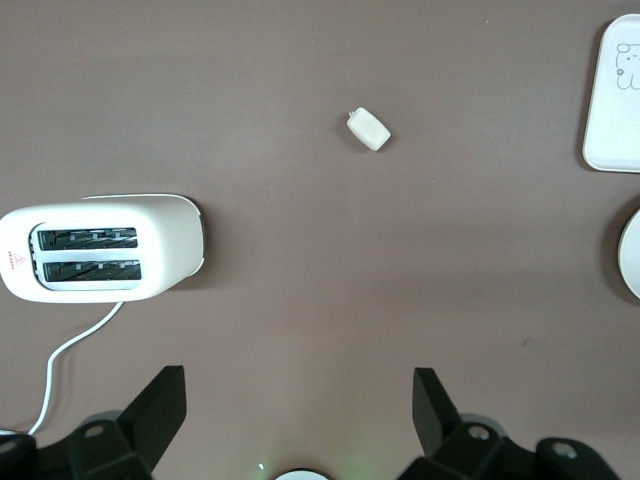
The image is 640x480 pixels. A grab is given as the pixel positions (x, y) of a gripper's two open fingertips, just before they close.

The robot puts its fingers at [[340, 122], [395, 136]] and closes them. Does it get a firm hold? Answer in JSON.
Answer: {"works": true}

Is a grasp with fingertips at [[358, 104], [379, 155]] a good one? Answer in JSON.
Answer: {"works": true}

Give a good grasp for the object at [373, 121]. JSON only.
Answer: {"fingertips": [[354, 144], [379, 116]]}

